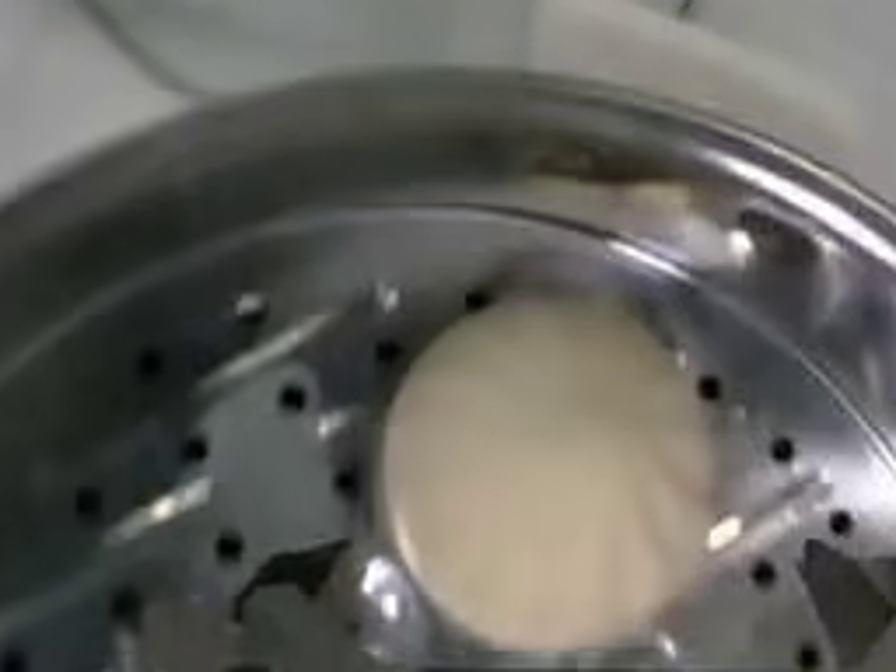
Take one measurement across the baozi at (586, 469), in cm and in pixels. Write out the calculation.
Physical size: about 7.5 cm
Edge pixels: (376, 469), (722, 469)
Apparent size = 722 - 376 = 346 px
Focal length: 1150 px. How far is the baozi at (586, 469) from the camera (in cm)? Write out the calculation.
Distance = focal length * physical size / apparent size = 1150 * 7.5 / 346 = 24.9 cm
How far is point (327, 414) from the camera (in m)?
0.27
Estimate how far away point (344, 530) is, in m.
0.26
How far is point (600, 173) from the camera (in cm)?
24.7
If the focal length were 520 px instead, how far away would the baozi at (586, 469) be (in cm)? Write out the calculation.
Distance = focal length * physical size / apparent size = 520 * 7.5 / 346 = 11.3 cm
